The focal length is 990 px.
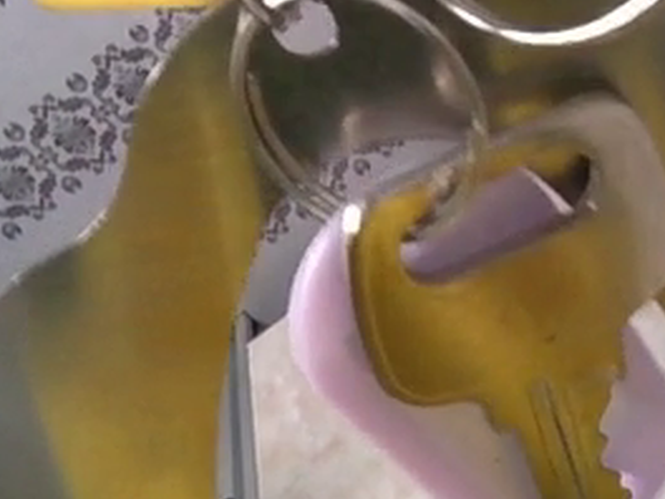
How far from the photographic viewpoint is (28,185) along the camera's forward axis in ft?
2.553

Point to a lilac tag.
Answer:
(341,338)

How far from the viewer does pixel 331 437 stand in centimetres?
65.0

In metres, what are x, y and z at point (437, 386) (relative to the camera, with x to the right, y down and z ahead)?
(0.009, 0.012, 0.088)

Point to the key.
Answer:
(522,338)

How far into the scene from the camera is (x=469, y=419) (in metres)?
0.090

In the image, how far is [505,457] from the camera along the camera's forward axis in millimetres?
92

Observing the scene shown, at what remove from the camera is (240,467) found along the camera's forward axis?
0.686m

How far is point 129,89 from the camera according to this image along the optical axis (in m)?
0.748

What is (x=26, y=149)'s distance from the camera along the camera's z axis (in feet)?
2.508

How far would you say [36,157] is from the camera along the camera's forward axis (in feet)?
2.520
